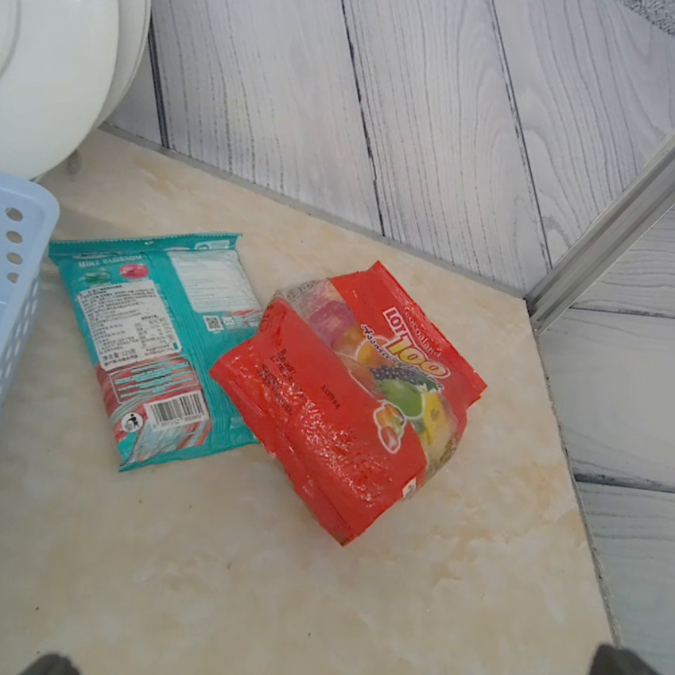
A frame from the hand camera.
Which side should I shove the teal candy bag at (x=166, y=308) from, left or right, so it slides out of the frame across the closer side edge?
right
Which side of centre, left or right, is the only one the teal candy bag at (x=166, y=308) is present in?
left
